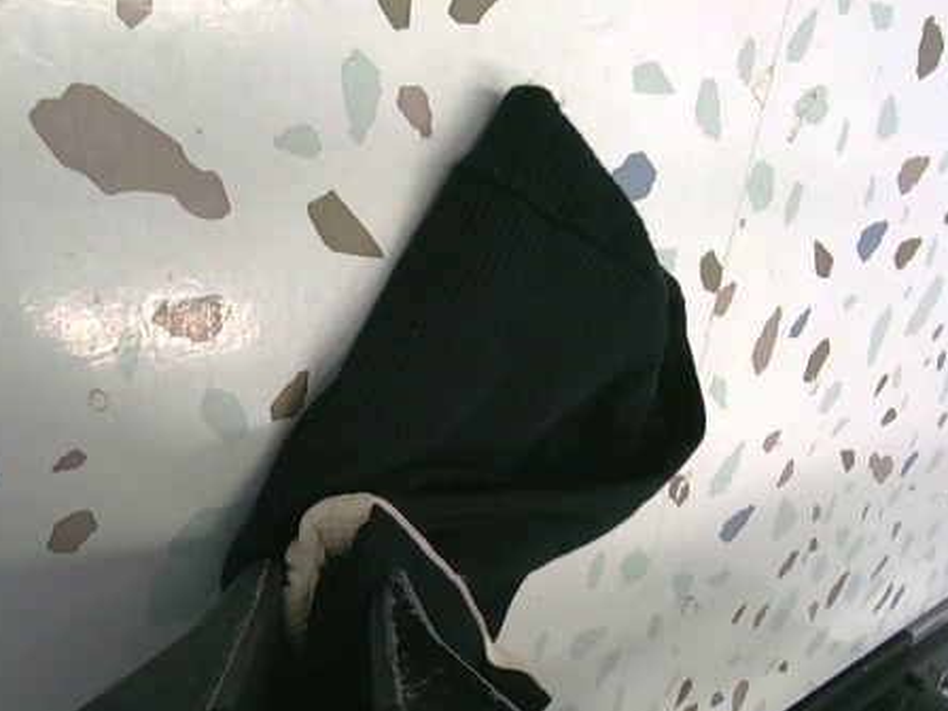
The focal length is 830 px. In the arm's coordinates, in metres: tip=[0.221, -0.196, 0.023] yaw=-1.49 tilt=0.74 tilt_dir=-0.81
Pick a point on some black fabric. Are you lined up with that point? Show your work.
Black fabric: pixel (516, 397)
Spot straight below the gripper: (326, 582)
Gap right in the picture ~ 0.052 m
Gap up in the picture ~ 0.022 m
Picture right, in the arm's axes = (cos(yaw), sin(yaw)) = (cos(-1.49), sin(-1.49)) = (0.081, -0.997)
Picture up, in the arm's axes = (-sin(yaw), cos(yaw)) = (0.997, 0.081)
Move = gap right * picture right + gap up * picture up = 0.052 * (0.081, -0.997) + 0.022 * (0.997, 0.081) = (0.026, -0.050) m
Goal = tip + move = (0.221, -0.196) + (0.026, -0.050) = (0.247, -0.246) m
Length of the move = sqrt(0.026**2 + (-0.050)**2) = 0.056 m
Lined up (within 0.02 m)? 0.056 >= 0.02, so no
